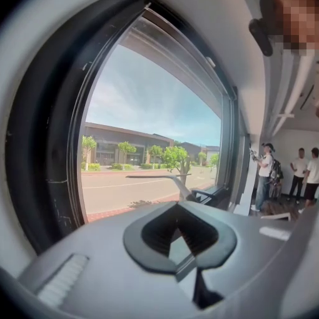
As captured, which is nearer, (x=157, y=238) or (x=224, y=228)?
(x=224, y=228)

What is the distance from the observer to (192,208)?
3.24 inches

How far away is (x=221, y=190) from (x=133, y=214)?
0.601m

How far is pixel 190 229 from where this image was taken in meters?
0.078

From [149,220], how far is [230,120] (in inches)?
29.47

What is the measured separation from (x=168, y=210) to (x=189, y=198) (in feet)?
0.521

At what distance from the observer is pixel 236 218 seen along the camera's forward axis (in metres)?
0.055

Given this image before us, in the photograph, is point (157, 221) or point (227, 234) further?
point (157, 221)

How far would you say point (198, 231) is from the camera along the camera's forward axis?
6.8 centimetres

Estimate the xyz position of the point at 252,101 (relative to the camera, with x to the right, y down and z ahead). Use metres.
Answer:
(0.784, -0.518, 0.504)

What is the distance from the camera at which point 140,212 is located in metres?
0.082

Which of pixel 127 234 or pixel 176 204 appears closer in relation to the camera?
pixel 127 234

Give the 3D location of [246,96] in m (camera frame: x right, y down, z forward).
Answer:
(0.694, -0.526, 0.490)

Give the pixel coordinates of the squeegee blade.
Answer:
(155,177)

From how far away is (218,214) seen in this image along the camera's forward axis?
0.066m

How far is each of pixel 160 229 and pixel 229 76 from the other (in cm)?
81.9

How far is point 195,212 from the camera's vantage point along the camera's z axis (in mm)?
75

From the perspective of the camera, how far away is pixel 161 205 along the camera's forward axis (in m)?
0.092
